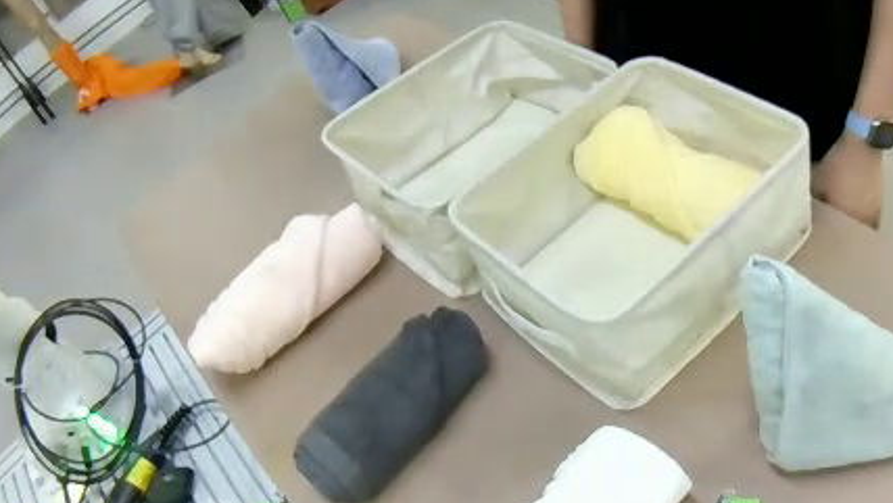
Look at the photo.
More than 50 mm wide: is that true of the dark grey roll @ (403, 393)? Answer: yep
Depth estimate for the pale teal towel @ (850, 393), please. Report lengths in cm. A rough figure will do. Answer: Around 51 cm.
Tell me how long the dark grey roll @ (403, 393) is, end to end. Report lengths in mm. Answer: That's around 207 mm.
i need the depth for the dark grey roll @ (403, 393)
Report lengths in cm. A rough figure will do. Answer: That's 66 cm.
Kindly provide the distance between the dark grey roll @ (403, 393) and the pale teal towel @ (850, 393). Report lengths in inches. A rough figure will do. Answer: approx 15 in
